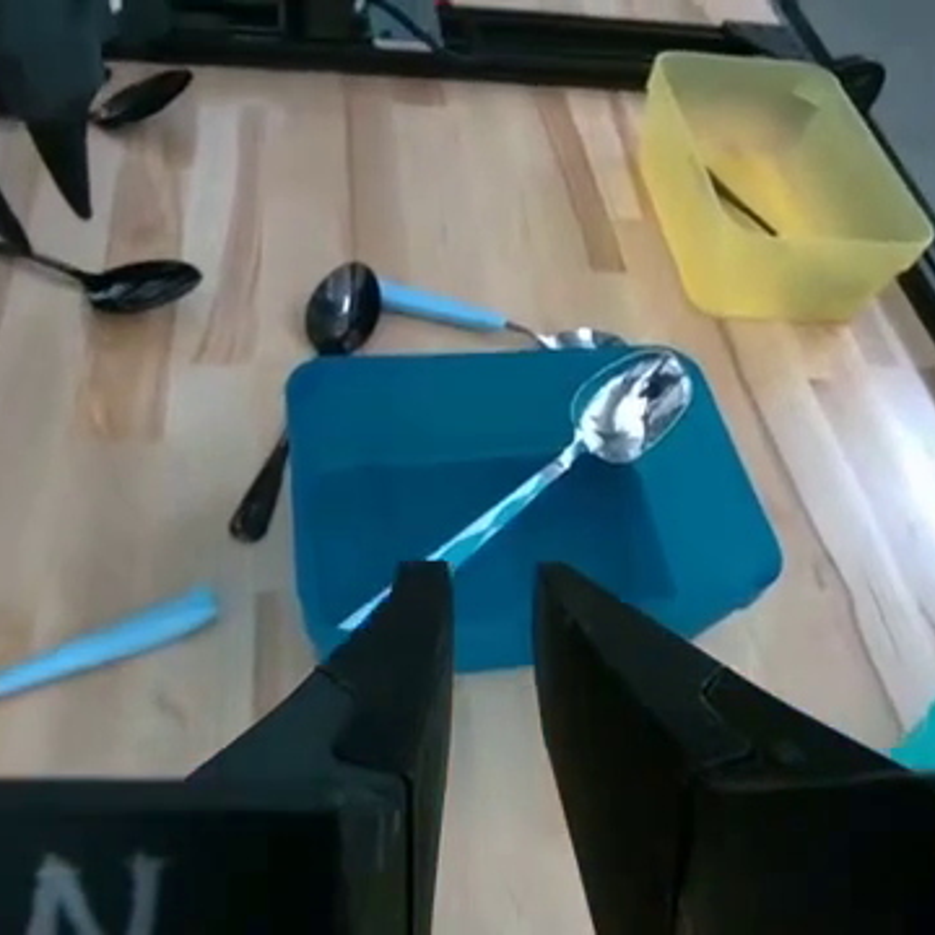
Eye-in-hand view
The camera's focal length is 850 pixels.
### Reading this image like a line of Arabic text, which would you reach first, the light blue handle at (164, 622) or the silver spoon at (632, 401)?
the silver spoon

### Cropping steadily from the right border, which object starts losing pixels first: the silver spoon at (632, 401) or the light blue handle?
the silver spoon

